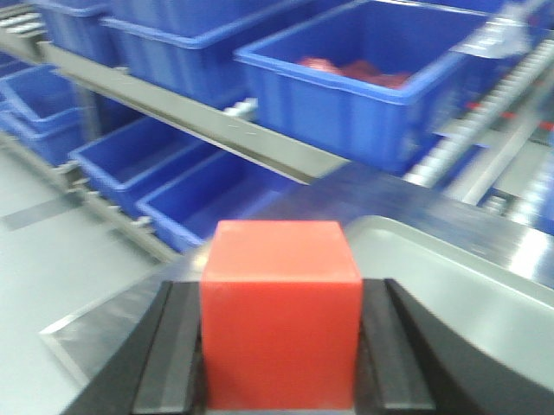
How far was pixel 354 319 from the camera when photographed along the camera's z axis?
8.6 centimetres

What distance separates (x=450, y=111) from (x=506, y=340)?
51.3 cm

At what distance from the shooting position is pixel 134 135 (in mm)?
1731

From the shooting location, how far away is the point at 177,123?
3.571 ft

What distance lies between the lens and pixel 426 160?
30.57 inches

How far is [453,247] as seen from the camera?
46.1 cm

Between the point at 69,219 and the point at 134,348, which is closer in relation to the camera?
the point at 134,348

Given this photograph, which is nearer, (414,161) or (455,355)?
(455,355)

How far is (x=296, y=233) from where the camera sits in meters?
0.106

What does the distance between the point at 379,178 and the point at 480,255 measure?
0.688 ft

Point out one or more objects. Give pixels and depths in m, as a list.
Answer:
- grey tray (467, 286): 0.462 m
- steel table (96, 332): 0.424 m
- red block (279, 312): 0.086 m

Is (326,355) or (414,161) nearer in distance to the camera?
(326,355)

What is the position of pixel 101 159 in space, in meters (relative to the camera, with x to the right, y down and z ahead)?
(-0.683, -0.132, 1.676)

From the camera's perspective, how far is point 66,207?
2.006m

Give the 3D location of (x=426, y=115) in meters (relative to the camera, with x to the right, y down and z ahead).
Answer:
(0.253, -0.132, 0.726)

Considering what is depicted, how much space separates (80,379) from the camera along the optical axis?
37.8 centimetres

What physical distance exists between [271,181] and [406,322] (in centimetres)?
145.9
